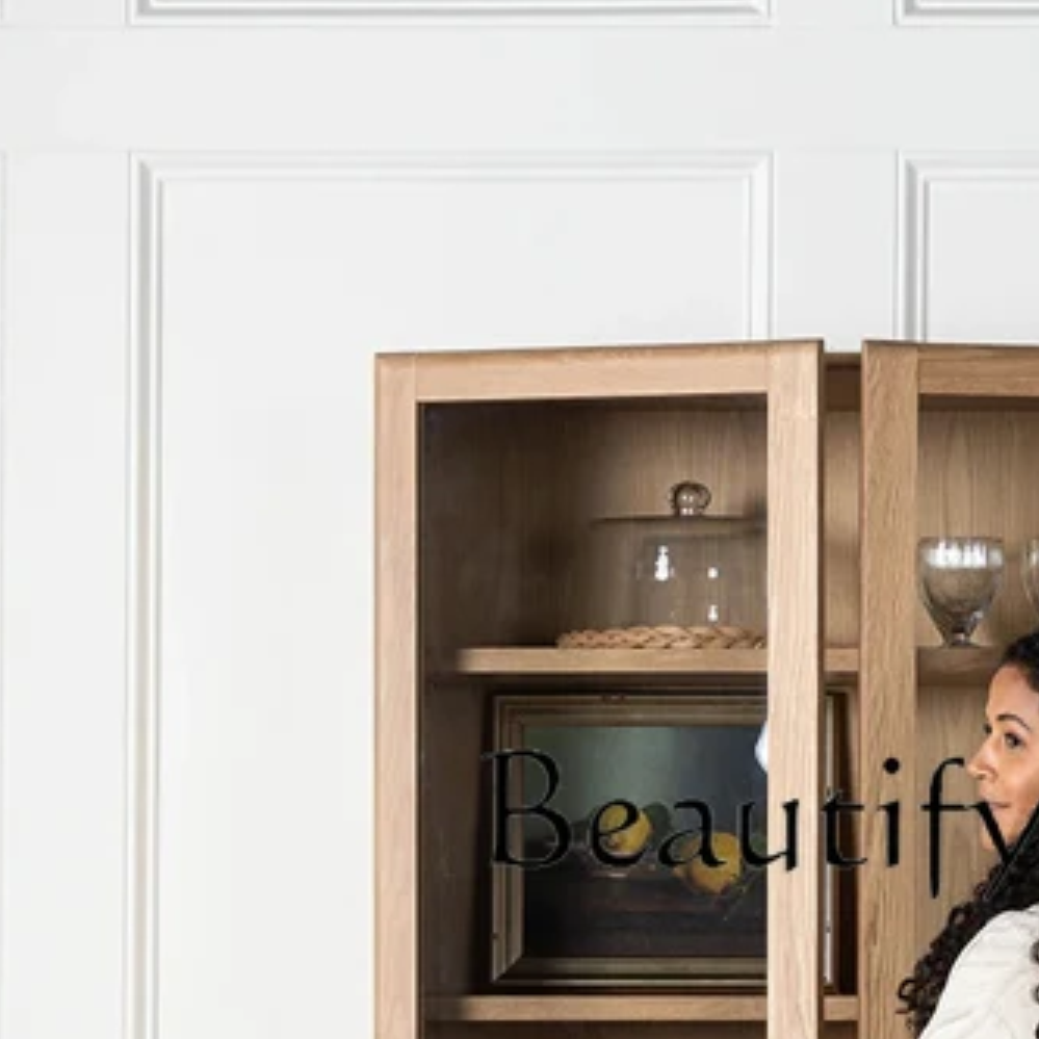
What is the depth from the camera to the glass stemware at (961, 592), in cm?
285.4
